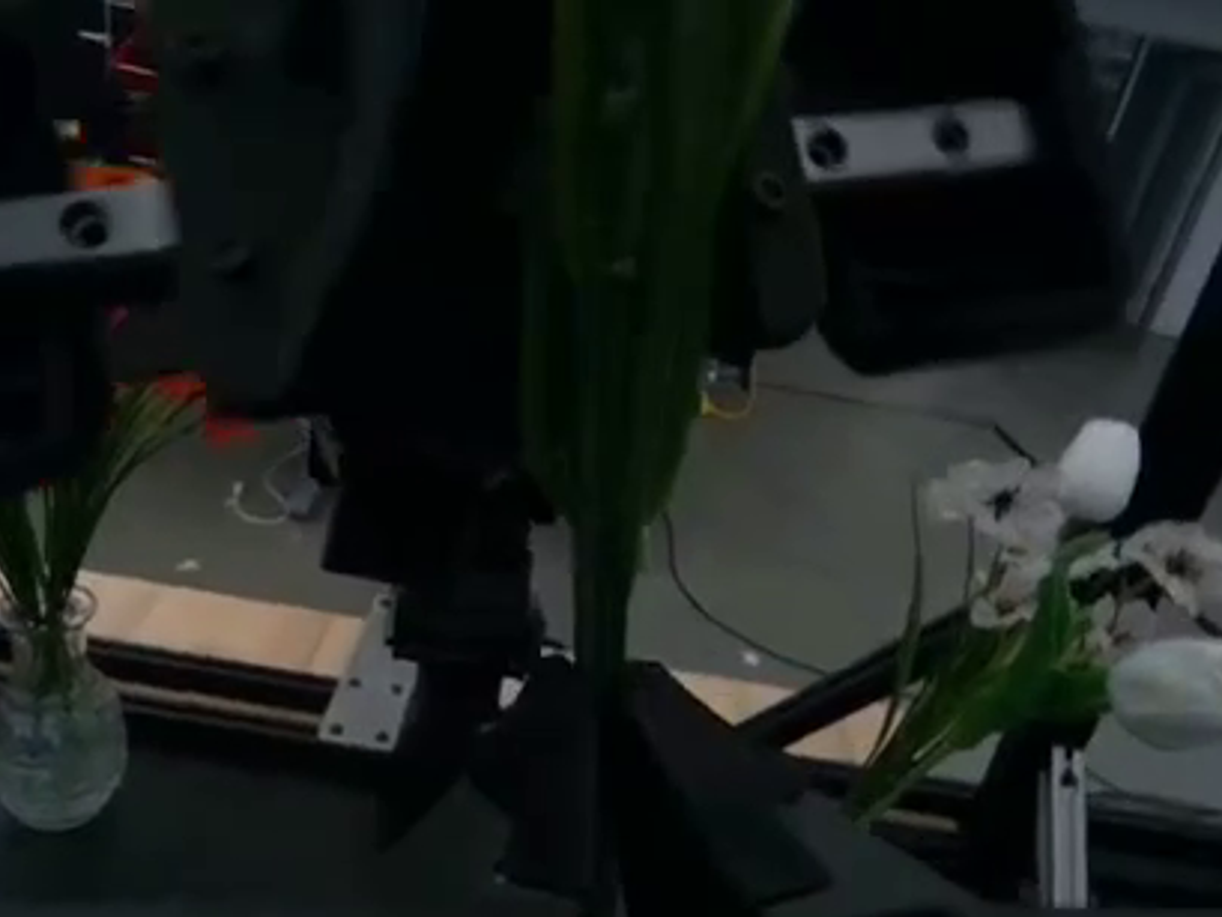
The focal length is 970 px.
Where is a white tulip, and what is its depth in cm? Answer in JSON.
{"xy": [1190, 682], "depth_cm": 27.6}
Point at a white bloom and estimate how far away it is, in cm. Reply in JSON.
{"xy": [1190, 563], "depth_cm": 32.5}
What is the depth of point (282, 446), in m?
3.189
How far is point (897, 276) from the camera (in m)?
0.153
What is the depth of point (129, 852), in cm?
53.6
